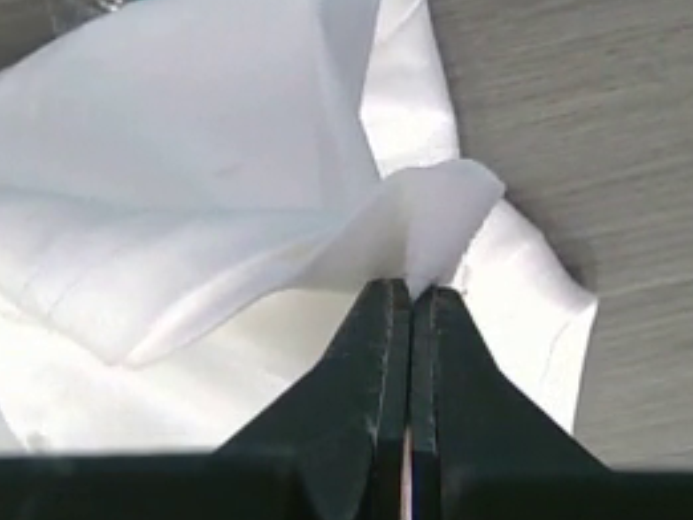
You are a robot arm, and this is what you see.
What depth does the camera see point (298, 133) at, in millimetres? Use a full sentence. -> Measured from the camera, point (298, 133) is 233 millimetres away.
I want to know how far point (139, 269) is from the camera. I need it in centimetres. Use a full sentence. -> Looking through the camera, point (139, 269) is about 22.2 centimetres away.
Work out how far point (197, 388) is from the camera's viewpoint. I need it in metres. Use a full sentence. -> Along the camera's viewing axis, point (197, 388) is 0.301 metres out.
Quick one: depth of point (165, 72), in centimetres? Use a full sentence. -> From the lens, point (165, 72) is about 24.8 centimetres away.
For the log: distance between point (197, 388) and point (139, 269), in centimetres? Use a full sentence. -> The real-world distance between point (197, 388) and point (139, 269) is approximately 8.6 centimetres.
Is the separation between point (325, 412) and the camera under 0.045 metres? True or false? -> false
